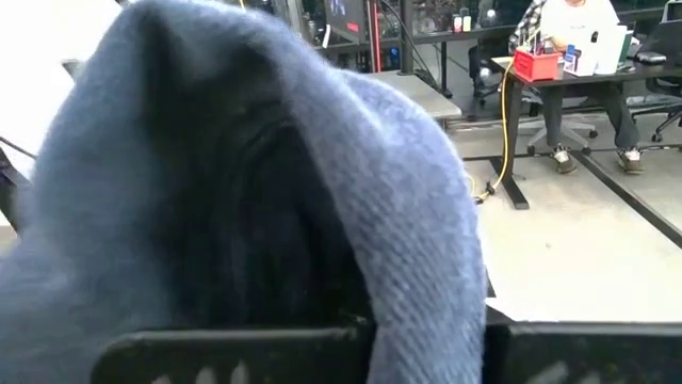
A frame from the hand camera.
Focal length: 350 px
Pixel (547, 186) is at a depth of 2406 millimeters.
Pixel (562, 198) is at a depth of 2254 millimeters.
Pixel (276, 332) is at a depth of 35 millimeters.
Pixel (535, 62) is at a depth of 1871 millimeters.
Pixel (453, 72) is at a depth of 3947 millimeters.
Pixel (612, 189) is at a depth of 2275 millimeters.
